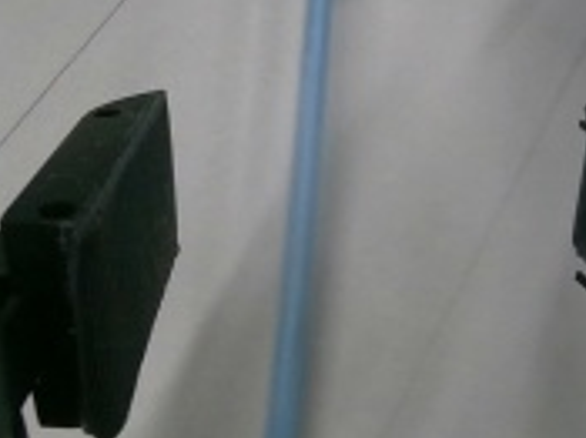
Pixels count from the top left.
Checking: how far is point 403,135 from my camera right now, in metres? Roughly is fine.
0.15
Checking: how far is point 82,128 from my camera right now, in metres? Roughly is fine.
0.10
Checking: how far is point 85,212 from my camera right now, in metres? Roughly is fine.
0.08
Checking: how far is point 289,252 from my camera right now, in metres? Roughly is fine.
0.14
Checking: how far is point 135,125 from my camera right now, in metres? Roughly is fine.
0.10
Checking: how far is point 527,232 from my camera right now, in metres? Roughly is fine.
0.14
